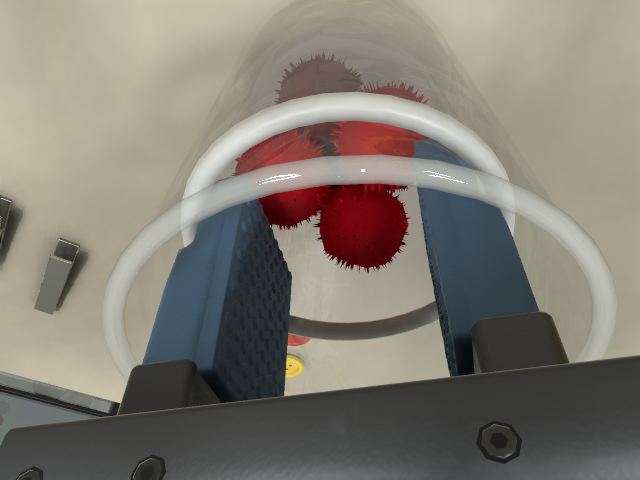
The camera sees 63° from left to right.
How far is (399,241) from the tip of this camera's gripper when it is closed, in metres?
0.022

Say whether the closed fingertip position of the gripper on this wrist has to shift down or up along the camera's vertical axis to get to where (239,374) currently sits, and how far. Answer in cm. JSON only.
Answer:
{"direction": "down", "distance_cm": 3.0}

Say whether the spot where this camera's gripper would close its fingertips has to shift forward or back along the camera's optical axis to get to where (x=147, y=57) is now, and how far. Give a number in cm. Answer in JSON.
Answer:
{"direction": "forward", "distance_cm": 3.9}

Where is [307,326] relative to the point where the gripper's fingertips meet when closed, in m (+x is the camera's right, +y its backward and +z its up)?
(-0.010, -0.016, -0.030)

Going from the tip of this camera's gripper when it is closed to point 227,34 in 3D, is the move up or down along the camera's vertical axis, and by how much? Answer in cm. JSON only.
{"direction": "up", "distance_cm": 5.9}

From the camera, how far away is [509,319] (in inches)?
2.96

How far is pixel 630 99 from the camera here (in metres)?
0.178

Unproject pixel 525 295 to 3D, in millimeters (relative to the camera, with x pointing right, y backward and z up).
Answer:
(31, -79, -8)

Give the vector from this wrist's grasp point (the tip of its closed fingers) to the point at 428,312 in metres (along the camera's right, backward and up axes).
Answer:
(0.023, -0.010, -0.025)

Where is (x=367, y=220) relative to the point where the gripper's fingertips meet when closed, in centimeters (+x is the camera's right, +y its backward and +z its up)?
(0.6, -0.7, -0.1)

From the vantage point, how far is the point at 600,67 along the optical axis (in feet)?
0.558

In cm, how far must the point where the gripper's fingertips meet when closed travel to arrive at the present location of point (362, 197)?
1.4

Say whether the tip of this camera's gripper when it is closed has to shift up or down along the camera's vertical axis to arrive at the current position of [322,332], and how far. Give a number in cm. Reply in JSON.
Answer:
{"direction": "down", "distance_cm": 3.2}

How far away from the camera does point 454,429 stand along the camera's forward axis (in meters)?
0.061

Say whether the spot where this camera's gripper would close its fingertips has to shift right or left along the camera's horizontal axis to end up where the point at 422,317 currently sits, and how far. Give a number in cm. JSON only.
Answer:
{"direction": "right", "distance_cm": 2.2}

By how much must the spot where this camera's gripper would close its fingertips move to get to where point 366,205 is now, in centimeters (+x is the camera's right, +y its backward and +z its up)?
(0.6, -0.9, 0.4)

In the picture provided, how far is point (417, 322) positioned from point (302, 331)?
0.032 m

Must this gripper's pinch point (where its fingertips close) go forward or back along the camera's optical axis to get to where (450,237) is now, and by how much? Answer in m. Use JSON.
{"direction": "back", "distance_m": 0.039}
